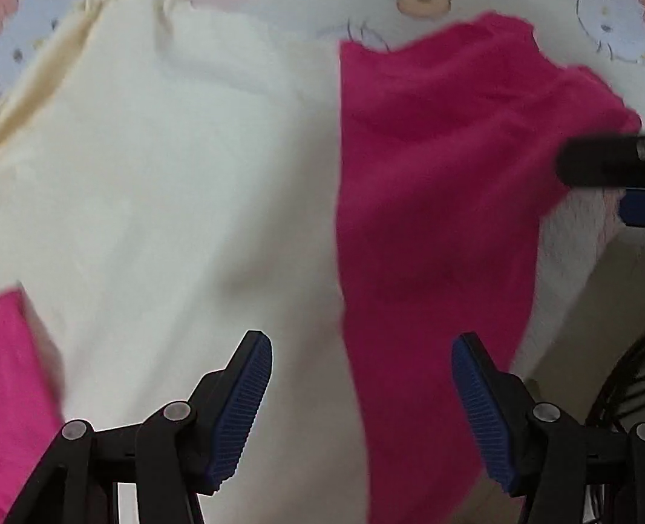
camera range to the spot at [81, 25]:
293 mm
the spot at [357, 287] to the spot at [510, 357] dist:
95 mm
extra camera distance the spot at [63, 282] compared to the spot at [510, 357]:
55 mm
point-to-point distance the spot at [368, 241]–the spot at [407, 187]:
37 mm
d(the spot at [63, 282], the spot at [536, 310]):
326 mm
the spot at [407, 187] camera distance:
199 mm
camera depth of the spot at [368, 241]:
204 mm
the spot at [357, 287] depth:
204 mm
